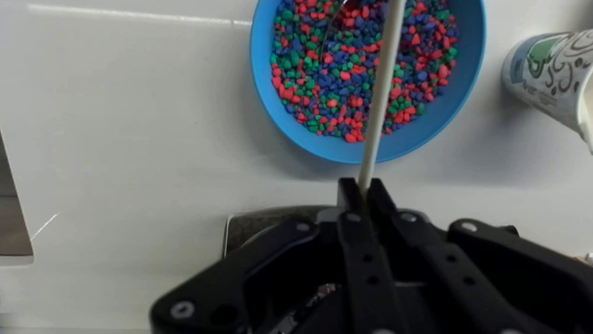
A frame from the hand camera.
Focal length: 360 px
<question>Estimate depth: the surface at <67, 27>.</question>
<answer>The distance from the camera to the surface at <67, 27> is 308 mm.</answer>
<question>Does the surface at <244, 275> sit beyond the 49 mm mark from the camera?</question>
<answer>Yes.</answer>
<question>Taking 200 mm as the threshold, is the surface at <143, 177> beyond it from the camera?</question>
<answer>Yes.</answer>
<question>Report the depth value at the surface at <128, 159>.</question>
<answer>The camera is separated from the surface at <128, 159> by 358 mm.</answer>
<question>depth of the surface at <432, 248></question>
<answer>Judging by eye, the surface at <432, 248> is 103 mm from the camera.</answer>
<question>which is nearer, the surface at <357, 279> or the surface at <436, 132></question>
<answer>Checking the surface at <357, 279> against the surface at <436, 132>, the one with less depth is the surface at <357, 279>.</answer>
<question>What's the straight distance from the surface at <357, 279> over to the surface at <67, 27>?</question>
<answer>The estimated distance from the surface at <67, 27> to the surface at <357, 279> is 338 mm.</answer>
